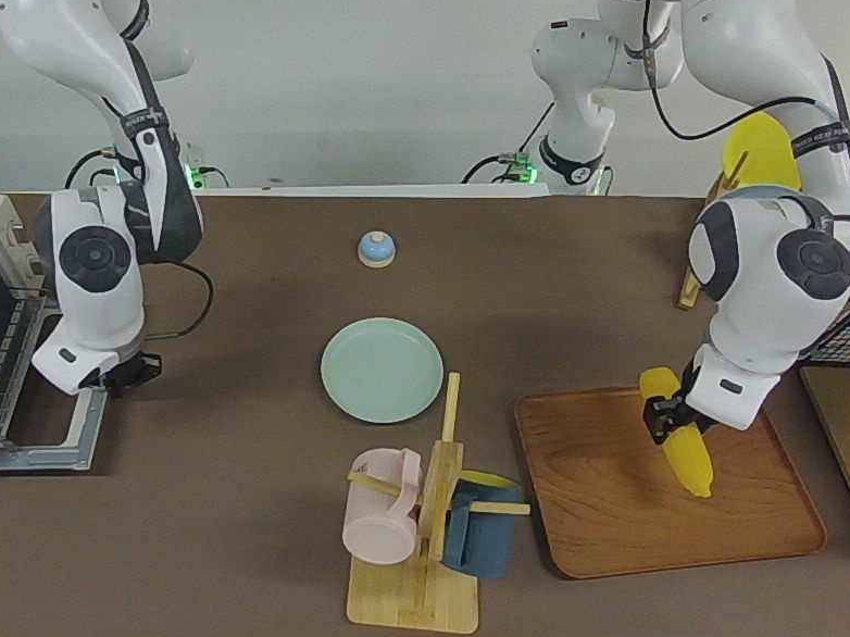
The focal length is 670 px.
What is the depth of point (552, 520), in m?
0.883
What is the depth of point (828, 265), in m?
0.601
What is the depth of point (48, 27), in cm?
69.8
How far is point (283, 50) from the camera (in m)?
1.677
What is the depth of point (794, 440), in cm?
96.8
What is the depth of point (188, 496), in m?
0.904
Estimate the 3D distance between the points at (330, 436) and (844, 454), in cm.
72.9
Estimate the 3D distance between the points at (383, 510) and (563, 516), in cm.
32.9
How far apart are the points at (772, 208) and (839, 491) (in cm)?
49.2
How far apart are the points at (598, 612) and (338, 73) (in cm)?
140.0
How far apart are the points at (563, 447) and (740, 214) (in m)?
0.402
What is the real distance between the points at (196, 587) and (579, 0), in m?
1.533
